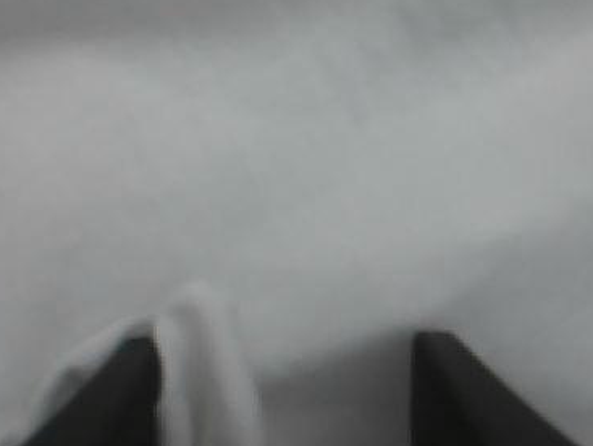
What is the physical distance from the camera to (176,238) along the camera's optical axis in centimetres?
13.2

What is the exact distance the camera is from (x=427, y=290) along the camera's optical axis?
0.139 metres

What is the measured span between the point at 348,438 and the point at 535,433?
0.053 meters

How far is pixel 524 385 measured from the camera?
0.468ft

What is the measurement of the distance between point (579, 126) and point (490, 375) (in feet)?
0.193

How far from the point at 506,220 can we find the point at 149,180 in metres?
0.062

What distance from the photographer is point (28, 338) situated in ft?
0.425

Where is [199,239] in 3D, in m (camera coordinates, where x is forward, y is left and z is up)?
(0.132, 0.016, -0.003)

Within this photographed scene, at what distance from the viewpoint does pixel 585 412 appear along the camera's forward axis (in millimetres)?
146

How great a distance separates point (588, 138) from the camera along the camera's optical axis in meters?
0.142

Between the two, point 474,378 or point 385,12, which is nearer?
point 474,378

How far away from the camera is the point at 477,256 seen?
14.0 cm

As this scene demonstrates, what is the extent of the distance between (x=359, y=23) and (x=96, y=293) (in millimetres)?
63

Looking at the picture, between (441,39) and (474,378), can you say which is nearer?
(474,378)

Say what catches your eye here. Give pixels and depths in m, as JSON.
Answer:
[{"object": "T-shirt", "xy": [338, 78], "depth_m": 0.134}]

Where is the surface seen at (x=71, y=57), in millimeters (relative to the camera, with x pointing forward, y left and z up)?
(126, 36, 27)

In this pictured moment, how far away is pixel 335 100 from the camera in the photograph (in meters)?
0.134
